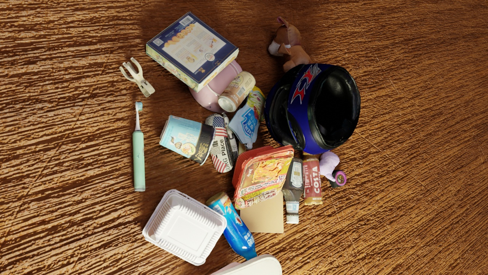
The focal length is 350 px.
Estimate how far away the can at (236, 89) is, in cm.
96.9
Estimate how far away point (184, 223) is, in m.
0.79
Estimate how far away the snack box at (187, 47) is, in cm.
95.2
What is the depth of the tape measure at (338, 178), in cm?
115.4
